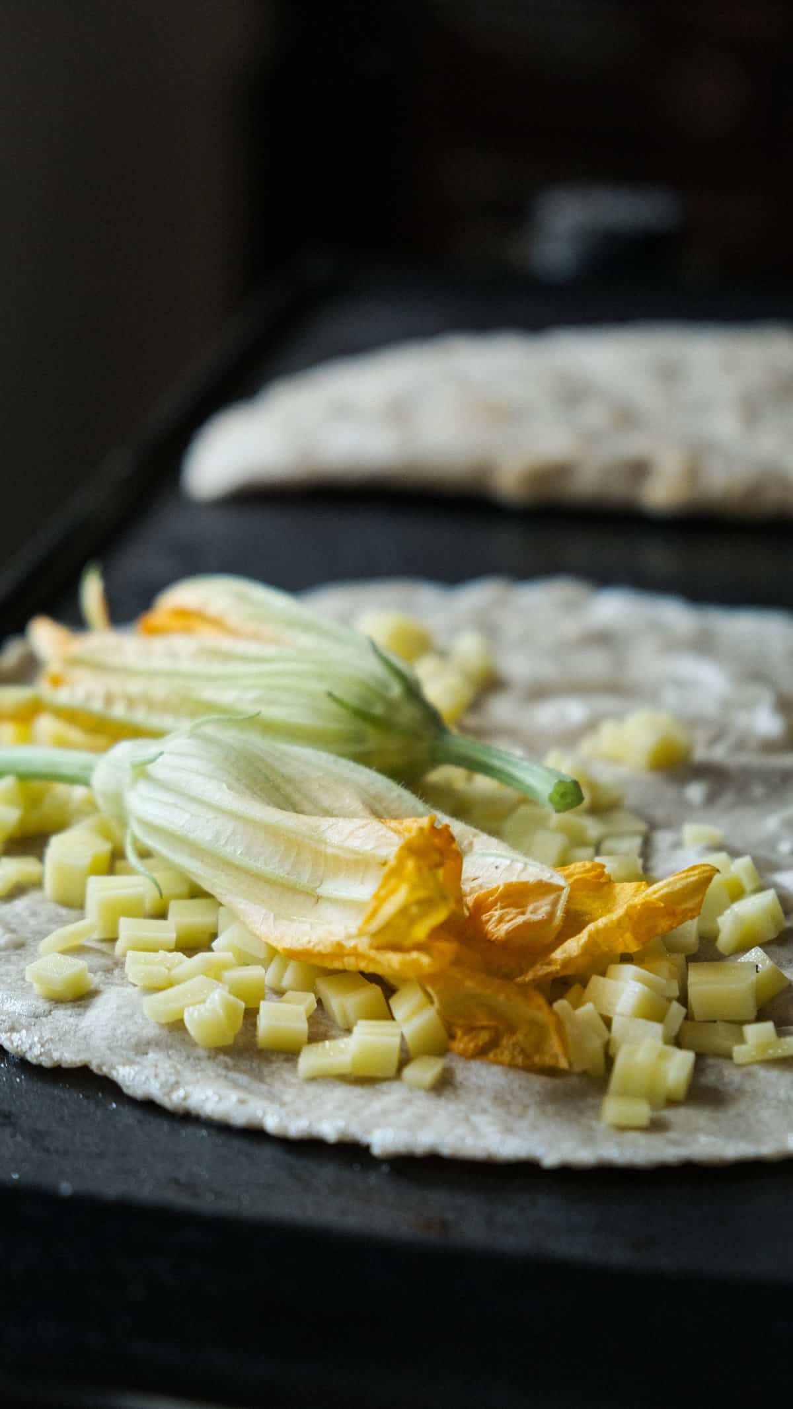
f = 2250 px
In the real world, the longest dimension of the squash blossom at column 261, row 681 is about 11.0 cm.
